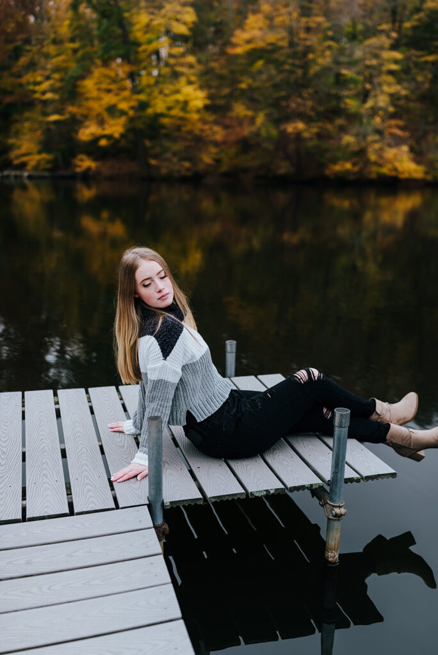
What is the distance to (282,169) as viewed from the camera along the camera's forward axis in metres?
31.5

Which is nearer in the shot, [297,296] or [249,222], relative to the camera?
[297,296]

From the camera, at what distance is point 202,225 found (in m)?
16.7

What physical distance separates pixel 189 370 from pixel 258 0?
32.9 metres

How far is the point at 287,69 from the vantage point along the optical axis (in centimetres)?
2967

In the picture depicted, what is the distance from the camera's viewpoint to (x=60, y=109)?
33156 millimetres

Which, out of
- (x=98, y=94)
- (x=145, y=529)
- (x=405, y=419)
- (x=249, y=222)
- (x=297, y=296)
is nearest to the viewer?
(x=145, y=529)

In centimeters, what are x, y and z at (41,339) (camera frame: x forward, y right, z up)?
(757, -220, -15)

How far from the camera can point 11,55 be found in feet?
113

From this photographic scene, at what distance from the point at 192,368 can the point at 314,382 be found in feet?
2.34

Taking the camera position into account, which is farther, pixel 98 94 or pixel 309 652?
pixel 98 94

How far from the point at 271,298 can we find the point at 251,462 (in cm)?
664

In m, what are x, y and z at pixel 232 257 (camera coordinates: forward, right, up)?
(12.80, 0.29, 1.47)

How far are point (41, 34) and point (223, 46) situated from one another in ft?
31.9

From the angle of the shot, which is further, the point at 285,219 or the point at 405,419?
the point at 285,219

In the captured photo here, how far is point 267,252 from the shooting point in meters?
13.3

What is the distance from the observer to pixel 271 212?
19797mm

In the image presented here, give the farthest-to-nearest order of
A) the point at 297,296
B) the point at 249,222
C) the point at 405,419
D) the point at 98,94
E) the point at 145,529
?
the point at 98,94
the point at 249,222
the point at 297,296
the point at 405,419
the point at 145,529

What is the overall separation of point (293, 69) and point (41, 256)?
2155 centimetres

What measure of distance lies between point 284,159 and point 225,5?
8385mm

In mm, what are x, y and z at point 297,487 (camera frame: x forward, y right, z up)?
(3002, 385, -785)

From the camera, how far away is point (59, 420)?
512 centimetres

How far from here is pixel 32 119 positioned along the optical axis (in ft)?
110
